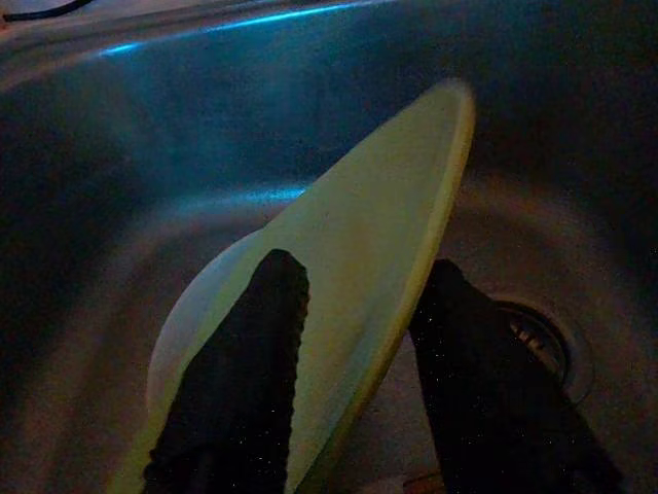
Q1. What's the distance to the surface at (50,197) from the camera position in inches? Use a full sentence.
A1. From where the picture was taken, the surface at (50,197) is about 12.4 inches away.

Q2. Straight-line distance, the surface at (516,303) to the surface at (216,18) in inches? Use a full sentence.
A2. The Euclidean distance from the surface at (516,303) to the surface at (216,18) measures 12.3 inches.

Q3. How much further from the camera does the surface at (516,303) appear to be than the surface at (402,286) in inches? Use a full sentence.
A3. The depth gap between the surface at (402,286) and the farther surface at (516,303) is 9.4 inches.

